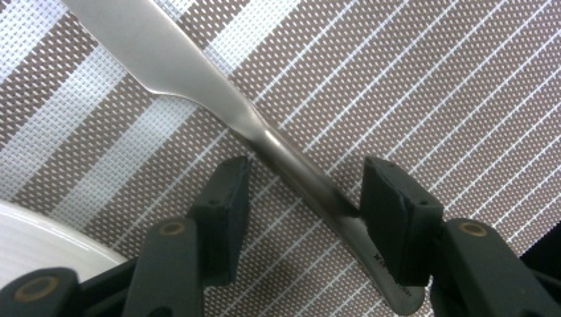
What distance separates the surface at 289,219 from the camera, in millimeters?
Roughly 118 millimeters.

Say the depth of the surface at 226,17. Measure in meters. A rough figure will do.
0.10 meters or so.

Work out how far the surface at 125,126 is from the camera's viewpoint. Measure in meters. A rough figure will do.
Somewhere near 0.10 meters.

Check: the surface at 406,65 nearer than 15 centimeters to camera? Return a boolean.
true

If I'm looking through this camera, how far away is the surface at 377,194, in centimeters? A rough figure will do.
Maybe 8 centimeters.

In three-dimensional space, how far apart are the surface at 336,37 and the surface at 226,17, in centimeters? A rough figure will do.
Straight line: 4 centimeters.

